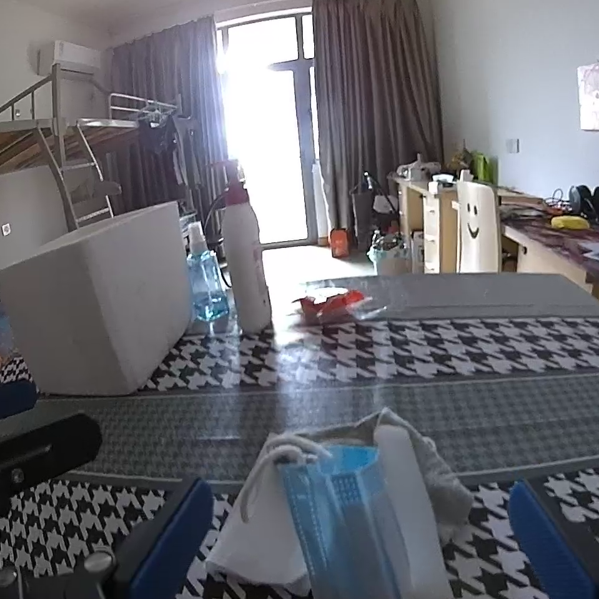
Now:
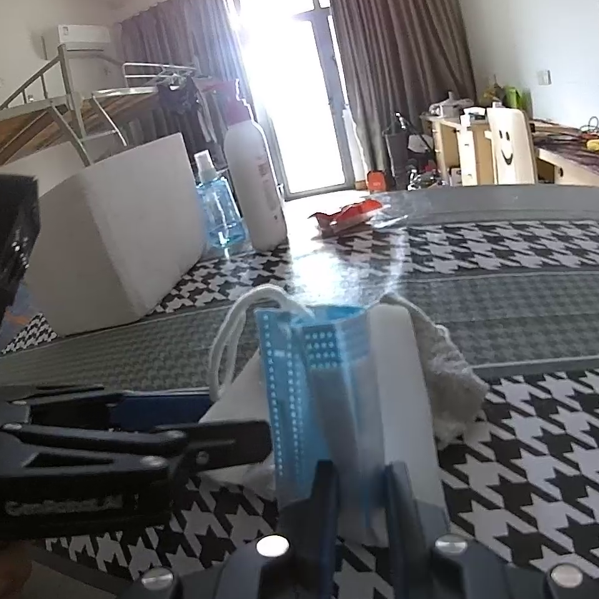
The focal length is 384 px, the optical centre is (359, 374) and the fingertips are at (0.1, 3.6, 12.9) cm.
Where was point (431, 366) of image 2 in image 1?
[429, 480]
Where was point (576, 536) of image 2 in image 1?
out of view
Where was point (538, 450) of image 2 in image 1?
[510, 546]
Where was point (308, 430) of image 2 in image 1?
[334, 550]
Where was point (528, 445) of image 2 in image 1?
[502, 543]
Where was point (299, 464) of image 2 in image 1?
[328, 573]
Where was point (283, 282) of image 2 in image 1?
[276, 374]
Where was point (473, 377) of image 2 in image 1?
[461, 488]
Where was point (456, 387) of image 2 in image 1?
[450, 497]
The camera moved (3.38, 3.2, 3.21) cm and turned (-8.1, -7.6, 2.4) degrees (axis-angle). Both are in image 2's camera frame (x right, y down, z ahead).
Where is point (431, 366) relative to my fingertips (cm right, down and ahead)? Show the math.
In image 1: (429, 480)
Lens distortion: too large to triangulate
Estimated depth ~ 17.0 cm
Right of the camera = (x - centre x) * depth / focal length = (431 - 359) * 17.0 / 384 = 3.2 cm
Down from the camera = (y - centre y) * depth / focal length = (366 - 374) * 17.0 / 384 = -0.4 cm
From the fingertips = (right, down, depth) - fingertips = (3.2, -0.4, 17.0) - (0.1, 3.6, 12.9) = (3.1, -4.0, 4.1) cm
Between the fingers? no
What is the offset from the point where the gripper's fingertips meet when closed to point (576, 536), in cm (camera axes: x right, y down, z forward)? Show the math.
In image 1: out of view, so can't triangulate
Estimated depth ~ 11.6 cm
Right of the camera ~ 8.0 cm
Down from the camera ~ 6.0 cm
From the fingertips = (right, down, depth) - fingertips = (8.0, 6.0, 11.6) - (0.1, 3.6, 12.9) = (7.9, 2.4, -1.3) cm
Between the fingers? no
